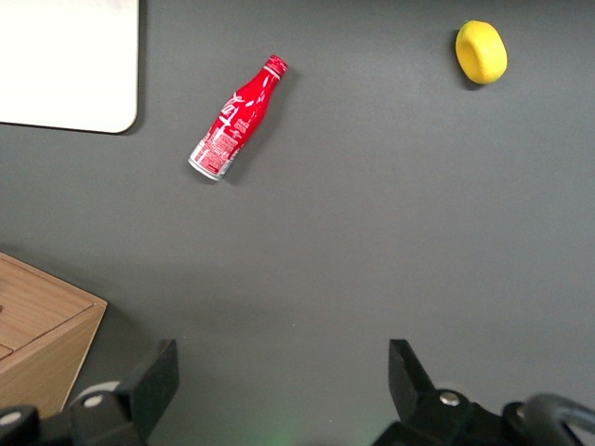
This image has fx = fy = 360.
Prompt: What's the biggest dimension of the coke bottle located at 235,118? A rough figure will do. Answer in a sentence.
Response: It's 19 cm long.

Prompt: Would a ruler show the coke bottle located at 235,118 as wider than 3.2 cm?
Response: Yes.

Prompt: Tell me which of the cream tray located at 65,66 and the wooden two-drawer cabinet located at 42,329 is more distant from the lens. Answer in a sentence.
Response: The cream tray is further away.

